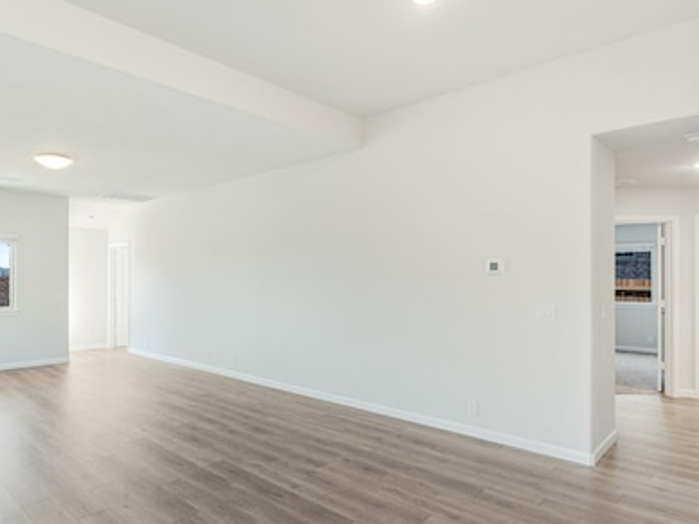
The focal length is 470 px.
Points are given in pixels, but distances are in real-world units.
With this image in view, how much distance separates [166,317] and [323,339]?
330 centimetres

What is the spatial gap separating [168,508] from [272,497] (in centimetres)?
65

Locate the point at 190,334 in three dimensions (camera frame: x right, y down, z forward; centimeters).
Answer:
(-248, 111, 695)

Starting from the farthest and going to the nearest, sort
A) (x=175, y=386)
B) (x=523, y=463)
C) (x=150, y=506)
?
1. (x=175, y=386)
2. (x=523, y=463)
3. (x=150, y=506)

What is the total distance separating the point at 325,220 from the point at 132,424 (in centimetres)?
293

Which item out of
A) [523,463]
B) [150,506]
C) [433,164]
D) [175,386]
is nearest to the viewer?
[150,506]

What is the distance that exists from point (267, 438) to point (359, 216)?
2.42 m

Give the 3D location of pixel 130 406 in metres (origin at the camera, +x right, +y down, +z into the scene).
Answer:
(-2.37, 1.56, 4.74)

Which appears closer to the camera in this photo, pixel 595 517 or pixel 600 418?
pixel 595 517

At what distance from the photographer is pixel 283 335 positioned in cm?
577

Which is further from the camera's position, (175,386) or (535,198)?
(175,386)

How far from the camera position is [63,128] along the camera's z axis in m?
3.81

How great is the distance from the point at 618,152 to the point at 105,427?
16.9 ft

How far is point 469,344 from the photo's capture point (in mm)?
4388

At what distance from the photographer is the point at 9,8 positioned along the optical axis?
7.66 feet

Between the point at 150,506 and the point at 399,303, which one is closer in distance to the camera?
the point at 150,506

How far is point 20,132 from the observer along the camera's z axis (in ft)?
12.5

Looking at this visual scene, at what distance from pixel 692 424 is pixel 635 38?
11.9 ft

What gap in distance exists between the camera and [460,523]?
2.80m

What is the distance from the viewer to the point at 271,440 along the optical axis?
3.96 meters

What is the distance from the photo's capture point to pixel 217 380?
6.06m

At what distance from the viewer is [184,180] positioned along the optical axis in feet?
20.3

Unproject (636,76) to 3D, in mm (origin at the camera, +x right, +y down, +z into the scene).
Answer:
(1932, -1284, 3731)
